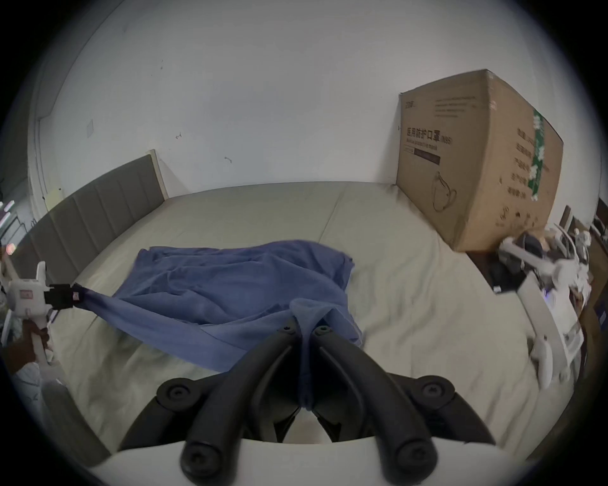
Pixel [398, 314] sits 26.6 cm from the camera.
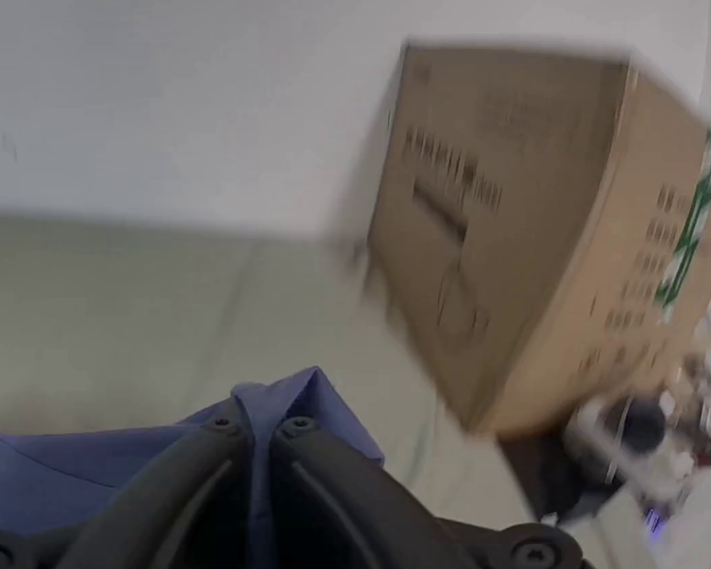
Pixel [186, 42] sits 64.5 cm from the camera.
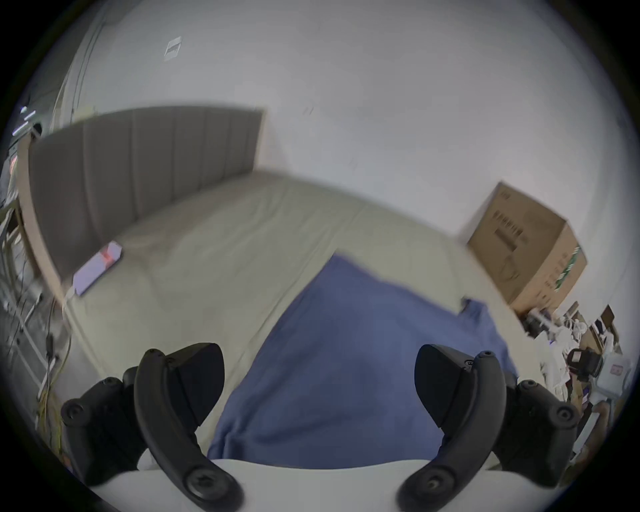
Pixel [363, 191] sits 107.0 cm from the camera.
